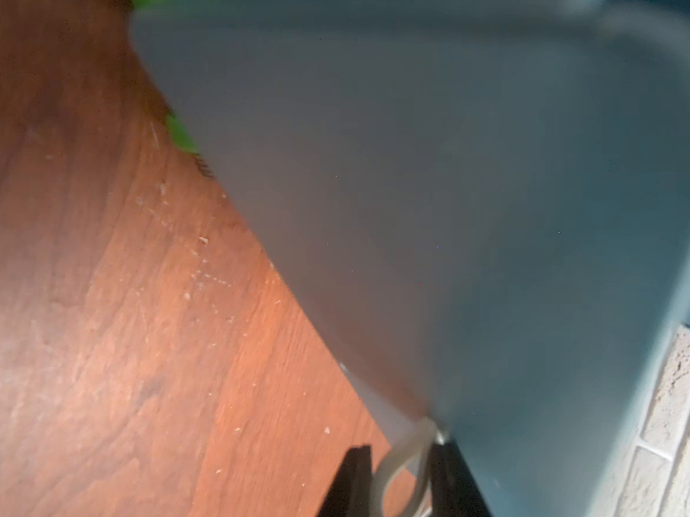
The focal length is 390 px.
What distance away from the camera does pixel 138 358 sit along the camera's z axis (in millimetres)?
154

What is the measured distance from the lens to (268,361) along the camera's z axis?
200 millimetres

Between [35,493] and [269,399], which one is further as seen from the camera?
[269,399]

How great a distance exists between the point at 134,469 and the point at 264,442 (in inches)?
2.49

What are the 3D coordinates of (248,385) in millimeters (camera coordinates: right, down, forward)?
(-42, 54, 195)

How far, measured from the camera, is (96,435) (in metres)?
0.152

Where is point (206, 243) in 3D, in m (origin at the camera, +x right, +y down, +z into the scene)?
(-0.050, -0.006, 0.157)

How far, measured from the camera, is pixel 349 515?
7.0 cm

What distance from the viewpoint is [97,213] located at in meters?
0.130

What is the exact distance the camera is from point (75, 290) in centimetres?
13.3

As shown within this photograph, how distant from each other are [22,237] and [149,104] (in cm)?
4.7

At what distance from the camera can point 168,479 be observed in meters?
0.180

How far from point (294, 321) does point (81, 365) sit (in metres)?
0.086

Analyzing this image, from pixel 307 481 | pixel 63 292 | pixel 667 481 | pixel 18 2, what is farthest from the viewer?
pixel 667 481

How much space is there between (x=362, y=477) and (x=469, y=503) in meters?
0.020

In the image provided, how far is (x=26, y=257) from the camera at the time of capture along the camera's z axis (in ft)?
0.399

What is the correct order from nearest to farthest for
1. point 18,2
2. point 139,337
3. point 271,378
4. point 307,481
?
point 18,2, point 139,337, point 271,378, point 307,481

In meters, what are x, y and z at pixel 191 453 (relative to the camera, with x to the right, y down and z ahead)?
(-0.063, 0.077, 0.184)

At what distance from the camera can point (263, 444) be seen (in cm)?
21.6

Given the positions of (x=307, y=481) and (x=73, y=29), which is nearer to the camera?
(x=73, y=29)
